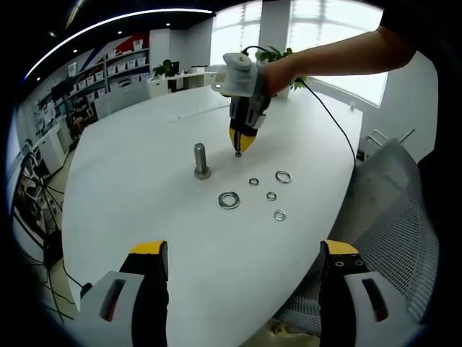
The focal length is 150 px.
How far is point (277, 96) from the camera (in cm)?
86.5
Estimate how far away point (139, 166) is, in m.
0.297
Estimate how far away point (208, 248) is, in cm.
18.4
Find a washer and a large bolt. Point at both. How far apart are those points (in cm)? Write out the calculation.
Washer: at (225, 194), depth ≈ 25.7 cm
Large bolt: at (203, 170), depth ≈ 27.4 cm
Difference in the image plane ≈ 6.0 cm
Depth difference = 27.4 - 25.7 = 1.7 cm
Straight-line distance = √(difference in the image plane² + depth difference²) = √(6.0² + 1.7²) = 6.2 cm
